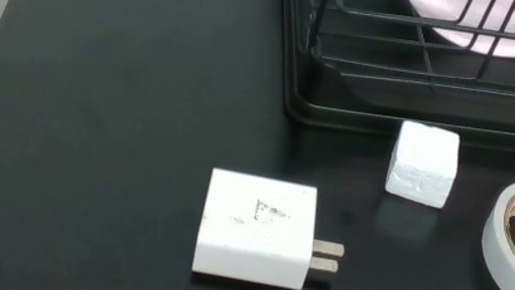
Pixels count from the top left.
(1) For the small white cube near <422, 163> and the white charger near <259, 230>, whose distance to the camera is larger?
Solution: The small white cube, I'd say.
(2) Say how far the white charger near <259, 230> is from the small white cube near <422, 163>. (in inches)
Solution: Best guess: 4.2 in.
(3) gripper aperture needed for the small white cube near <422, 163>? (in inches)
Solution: About 1.4 in across.
